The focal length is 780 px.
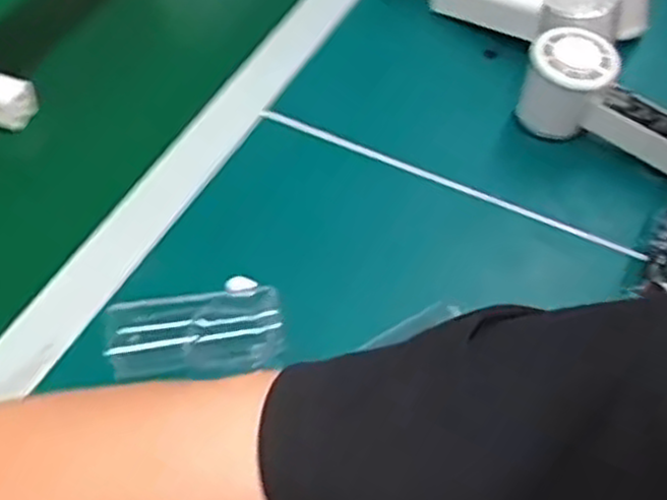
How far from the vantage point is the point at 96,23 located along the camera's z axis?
4.718ft

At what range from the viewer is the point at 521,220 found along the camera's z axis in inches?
21.14

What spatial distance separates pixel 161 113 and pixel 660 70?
1.150m

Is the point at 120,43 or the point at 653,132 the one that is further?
the point at 120,43

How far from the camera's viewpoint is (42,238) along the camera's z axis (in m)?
0.713

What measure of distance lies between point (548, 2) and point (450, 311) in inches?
10.82

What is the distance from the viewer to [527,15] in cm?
61.7

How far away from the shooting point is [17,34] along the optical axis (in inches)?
54.51

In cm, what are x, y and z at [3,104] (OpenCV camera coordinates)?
(-24.9, -11.0, 58.0)

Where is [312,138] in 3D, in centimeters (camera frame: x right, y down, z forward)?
(-1.6, -8.3, 58.3)

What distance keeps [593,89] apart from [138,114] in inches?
46.95

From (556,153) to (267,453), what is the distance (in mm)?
417

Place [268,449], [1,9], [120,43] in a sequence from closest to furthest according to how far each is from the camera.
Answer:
[268,449] < [1,9] < [120,43]

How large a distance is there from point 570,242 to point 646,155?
3.40 inches

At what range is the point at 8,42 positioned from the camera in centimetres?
138.1

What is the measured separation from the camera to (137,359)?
1.463ft

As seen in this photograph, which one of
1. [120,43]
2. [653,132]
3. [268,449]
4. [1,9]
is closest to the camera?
[268,449]

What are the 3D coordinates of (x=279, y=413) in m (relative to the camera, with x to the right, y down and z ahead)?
(-0.016, 0.049, 0.233)

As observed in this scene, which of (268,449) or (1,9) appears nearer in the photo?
(268,449)

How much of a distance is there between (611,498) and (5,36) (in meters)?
1.415

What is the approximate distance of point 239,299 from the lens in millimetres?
475

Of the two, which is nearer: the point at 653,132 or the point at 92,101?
the point at 653,132

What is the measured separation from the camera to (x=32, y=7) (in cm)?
136.9
